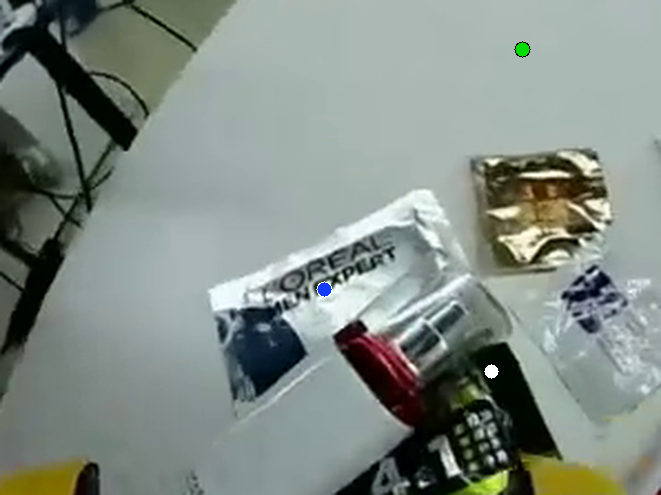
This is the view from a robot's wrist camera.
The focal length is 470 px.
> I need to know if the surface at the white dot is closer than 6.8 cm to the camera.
Nope.
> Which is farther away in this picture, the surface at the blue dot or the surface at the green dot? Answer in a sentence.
The farther one is the surface at the green dot.
